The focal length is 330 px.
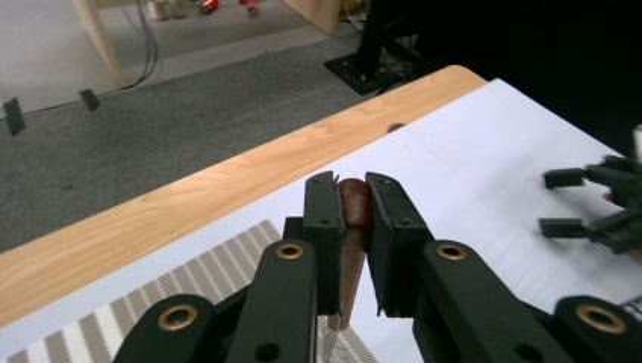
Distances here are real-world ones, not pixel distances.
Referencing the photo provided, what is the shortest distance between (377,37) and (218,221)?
149.4 centimetres

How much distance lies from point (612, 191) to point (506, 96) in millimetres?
231

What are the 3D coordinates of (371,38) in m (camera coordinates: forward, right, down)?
(1.593, 0.245, -0.697)

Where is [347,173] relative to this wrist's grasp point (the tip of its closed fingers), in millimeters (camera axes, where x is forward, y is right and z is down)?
(276, 21, -18)

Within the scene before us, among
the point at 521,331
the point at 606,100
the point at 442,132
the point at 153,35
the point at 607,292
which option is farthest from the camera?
the point at 153,35

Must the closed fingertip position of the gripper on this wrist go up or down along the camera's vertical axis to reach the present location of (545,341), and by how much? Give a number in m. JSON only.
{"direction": "down", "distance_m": 0.016}

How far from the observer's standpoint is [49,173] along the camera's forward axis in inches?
45.07

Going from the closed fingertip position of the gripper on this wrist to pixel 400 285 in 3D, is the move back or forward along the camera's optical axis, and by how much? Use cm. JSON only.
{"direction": "back", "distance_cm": 3.3}

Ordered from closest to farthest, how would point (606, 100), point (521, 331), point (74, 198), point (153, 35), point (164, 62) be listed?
point (521, 331)
point (606, 100)
point (74, 198)
point (164, 62)
point (153, 35)

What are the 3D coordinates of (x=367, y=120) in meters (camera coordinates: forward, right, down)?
(0.488, 0.068, -0.092)

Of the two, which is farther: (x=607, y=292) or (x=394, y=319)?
(x=607, y=292)

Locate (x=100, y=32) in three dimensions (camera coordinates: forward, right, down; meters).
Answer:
(1.314, -0.889, -0.603)

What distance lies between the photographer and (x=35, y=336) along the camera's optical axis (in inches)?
9.71

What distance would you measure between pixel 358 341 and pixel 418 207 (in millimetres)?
162

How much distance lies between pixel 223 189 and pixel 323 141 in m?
0.15

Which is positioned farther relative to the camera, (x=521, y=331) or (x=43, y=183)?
(x=43, y=183)

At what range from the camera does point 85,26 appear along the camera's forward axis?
5.403 ft

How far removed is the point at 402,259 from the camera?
78 mm

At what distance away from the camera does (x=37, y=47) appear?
157.1cm

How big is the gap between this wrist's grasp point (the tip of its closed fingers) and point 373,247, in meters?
0.02

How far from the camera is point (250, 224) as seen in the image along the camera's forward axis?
0.33 meters

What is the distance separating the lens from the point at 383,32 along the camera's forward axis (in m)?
1.56

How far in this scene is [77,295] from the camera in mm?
268

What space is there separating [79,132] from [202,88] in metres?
0.53

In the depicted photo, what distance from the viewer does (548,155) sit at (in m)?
0.46

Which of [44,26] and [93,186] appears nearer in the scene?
[93,186]

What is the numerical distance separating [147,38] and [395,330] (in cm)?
189.2
